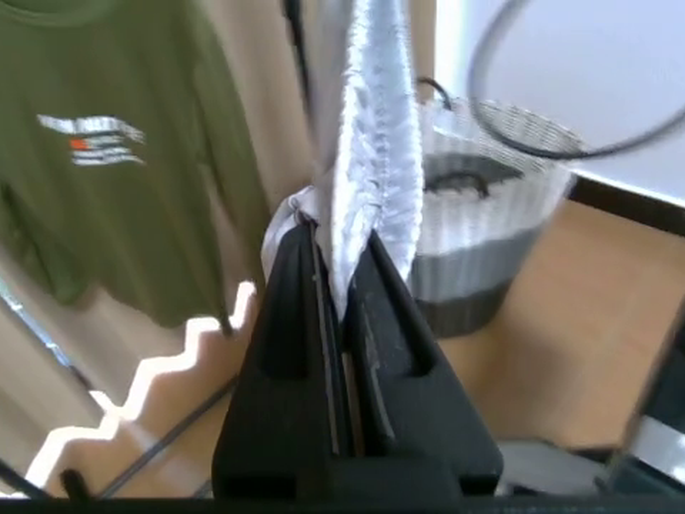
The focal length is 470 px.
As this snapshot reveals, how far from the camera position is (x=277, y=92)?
0.99m

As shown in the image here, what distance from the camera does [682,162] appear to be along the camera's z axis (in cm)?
130.5

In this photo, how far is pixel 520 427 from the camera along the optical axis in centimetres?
102.8

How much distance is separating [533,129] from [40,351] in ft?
3.43

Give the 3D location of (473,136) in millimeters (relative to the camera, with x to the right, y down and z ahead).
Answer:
(273, -257, 1019)

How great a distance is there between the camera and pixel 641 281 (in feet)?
4.20

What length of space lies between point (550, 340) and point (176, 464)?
3.006 ft

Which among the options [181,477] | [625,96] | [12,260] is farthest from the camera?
[625,96]

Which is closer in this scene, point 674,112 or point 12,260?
point 12,260

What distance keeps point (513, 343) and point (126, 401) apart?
93.7 cm

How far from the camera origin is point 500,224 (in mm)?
854

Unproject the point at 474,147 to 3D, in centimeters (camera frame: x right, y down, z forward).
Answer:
(27.9, -23.5, 103.2)

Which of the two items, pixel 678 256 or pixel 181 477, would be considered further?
pixel 678 256

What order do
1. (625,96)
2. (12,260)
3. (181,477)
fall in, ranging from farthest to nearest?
(625,96) > (181,477) > (12,260)

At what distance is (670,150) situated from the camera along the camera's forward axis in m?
1.31

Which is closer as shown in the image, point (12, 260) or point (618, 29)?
point (12, 260)

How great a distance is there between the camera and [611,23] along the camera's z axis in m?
1.22

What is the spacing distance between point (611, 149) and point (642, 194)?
0.16m

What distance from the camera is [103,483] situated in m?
0.96

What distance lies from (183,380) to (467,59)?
1.24m

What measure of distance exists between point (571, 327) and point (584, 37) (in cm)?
75.2

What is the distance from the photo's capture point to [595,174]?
1.48 metres

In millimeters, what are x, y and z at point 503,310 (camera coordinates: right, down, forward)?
(406, 136, 1241)
